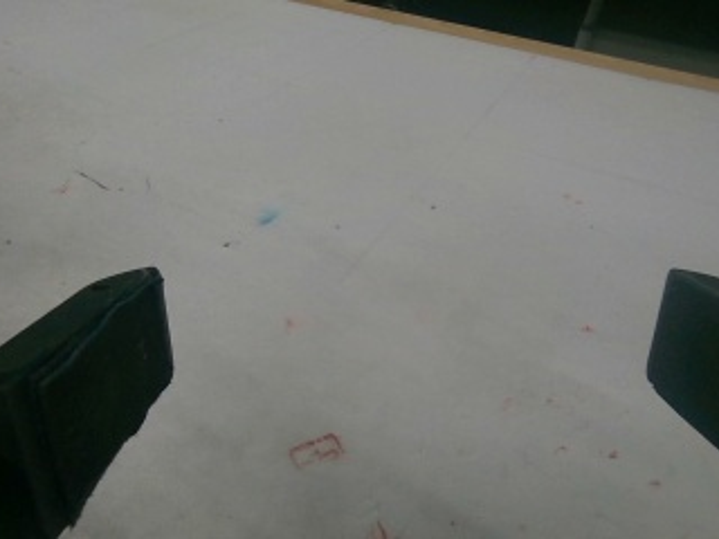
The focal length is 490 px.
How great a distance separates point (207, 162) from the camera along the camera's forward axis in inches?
9.37

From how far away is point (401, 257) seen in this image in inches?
7.59

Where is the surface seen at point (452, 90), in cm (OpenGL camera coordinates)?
(6.1, 11.6, -31.5)

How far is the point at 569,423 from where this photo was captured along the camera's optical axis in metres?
0.142

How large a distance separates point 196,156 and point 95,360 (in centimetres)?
19.5

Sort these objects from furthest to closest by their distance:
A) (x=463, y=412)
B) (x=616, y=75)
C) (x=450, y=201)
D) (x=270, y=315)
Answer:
(x=616, y=75), (x=450, y=201), (x=270, y=315), (x=463, y=412)

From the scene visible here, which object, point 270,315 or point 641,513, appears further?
point 270,315

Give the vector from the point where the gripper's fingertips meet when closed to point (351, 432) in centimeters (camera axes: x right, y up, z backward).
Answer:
(-1.3, -3.9, -2.5)

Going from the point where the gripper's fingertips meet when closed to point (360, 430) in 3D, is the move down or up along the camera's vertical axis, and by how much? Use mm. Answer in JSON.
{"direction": "down", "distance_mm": 39}

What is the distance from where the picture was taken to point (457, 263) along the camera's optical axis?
192mm

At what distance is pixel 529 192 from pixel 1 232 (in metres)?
0.227

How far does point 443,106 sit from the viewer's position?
29.7 centimetres

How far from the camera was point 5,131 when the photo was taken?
25.2 cm

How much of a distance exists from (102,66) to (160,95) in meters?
0.062

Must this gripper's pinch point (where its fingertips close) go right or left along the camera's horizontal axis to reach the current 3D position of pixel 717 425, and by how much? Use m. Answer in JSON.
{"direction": "right", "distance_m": 0.046}

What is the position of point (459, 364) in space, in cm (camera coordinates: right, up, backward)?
(3.2, -3.1, -15.6)

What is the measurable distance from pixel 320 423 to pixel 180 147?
17.0 centimetres

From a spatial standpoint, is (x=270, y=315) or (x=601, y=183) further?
(x=601, y=183)

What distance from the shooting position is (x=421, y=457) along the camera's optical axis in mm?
133

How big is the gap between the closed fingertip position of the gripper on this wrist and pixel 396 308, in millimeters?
61

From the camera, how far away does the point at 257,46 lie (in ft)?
1.177

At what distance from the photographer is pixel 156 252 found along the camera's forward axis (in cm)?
18.9

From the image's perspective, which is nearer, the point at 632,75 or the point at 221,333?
the point at 221,333

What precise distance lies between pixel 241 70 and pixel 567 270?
9.63 inches

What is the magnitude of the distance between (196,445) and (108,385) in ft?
0.240

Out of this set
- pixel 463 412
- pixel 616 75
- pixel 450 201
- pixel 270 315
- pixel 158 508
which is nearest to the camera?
pixel 158 508

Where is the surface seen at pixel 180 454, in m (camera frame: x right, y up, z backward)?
(-0.048, -0.050, -0.131)
